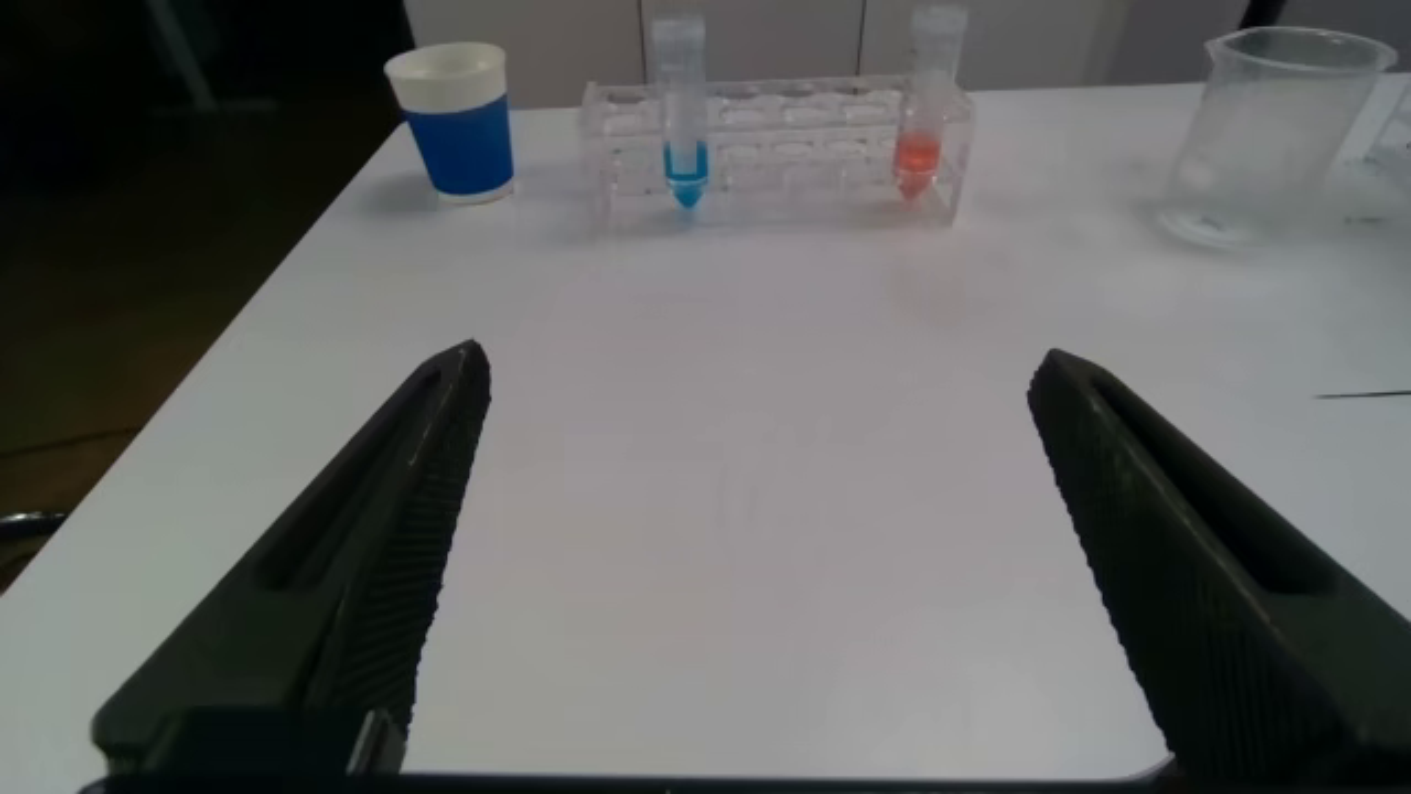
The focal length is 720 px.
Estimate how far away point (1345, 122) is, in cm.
38.0
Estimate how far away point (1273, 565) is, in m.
0.076
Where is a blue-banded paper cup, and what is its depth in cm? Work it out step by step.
Location: (448, 133)
Endpoints: (445, 45), (455, 202)
Apparent size = sqrt((455 - 445)**2 + (202 - 45)**2) = 157 px
Physical size ~ 10.5 cm
Depth = focal length * physical size / apparent size = 720 * 10.5 / 157 = 48.2 cm
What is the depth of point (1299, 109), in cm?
37.5
